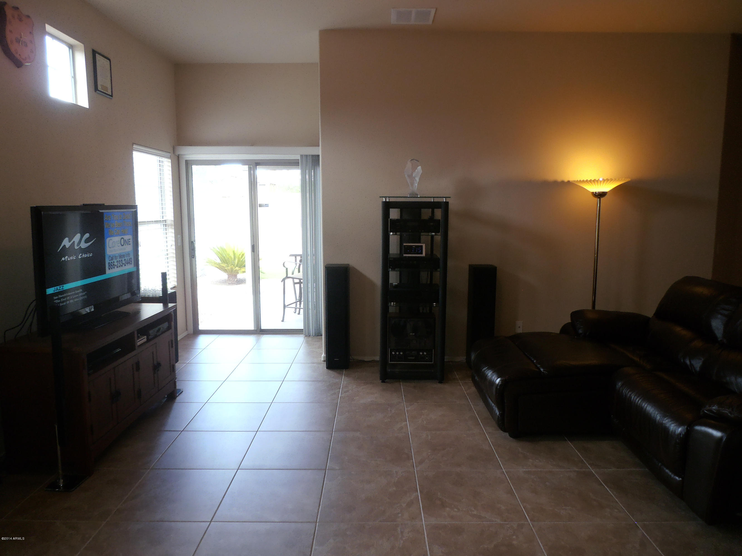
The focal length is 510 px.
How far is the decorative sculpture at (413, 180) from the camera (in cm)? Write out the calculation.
Edges: (413, 158), (413, 196)
Real size ≈ 32.3 cm
Size in pixels = 196 - 158 = 38 px
Depth = focal length × real size / size in pixels = 510 × 32.3 / 38 = 433.5 cm
